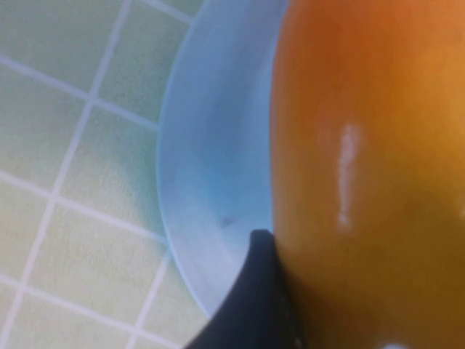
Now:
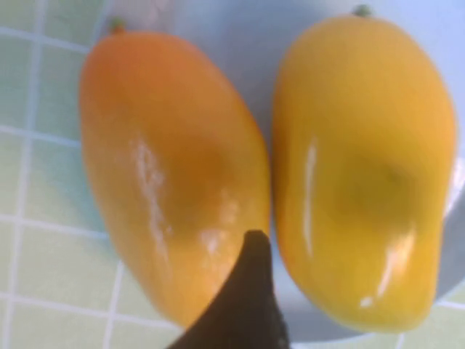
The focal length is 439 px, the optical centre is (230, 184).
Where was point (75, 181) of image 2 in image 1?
[132, 164]
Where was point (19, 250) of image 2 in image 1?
[46, 233]
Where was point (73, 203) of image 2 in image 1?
[123, 189]
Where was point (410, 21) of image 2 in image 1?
out of view
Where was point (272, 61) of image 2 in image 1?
hidden
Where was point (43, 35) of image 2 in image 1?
out of view
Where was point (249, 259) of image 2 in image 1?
on the gripper
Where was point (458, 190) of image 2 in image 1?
out of view
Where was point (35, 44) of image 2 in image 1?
out of view
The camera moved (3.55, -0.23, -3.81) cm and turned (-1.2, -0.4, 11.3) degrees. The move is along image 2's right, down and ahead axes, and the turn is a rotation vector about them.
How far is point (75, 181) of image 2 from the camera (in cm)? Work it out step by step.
Match in image 1: (132, 164)
Lens distortion: small
Without the rotation = (132, 164) rotated by (1.2, 0.4, -11.3) degrees = (132, 174)
Shift in x = 132 − 75 = 57 px
Pixels from centre = 132 − 230 = -98 px
Depth = (focal length × move right − pixels from centre × move ahead) ÷ shift = (439 × 3.55 − (-98) × (-3.81)) ÷ 57 = (1558.45 − 373.38) ÷ 57 = 1185.07 ÷ 57 = 20.8 cm
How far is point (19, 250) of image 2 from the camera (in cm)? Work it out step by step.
Match in image 1: (46, 233)
Lens distortion: small
Without the rotation = (46, 233) rotated by (1.2, 0.4, -11.3) degrees = (62, 258)
Shift in x = 62 − 19 = 43 px
Pixels from centre = 62 − 230 = -168 px
Depth = (focal length × move right − pixels from centre × move ahead) ÷ shift = (439 × 3.55 − (-168) × (-3.81)) ÷ 43 = (1558.45 − 640.08) ÷ 43 = 918.37 ÷ 43 = 21.4 cm
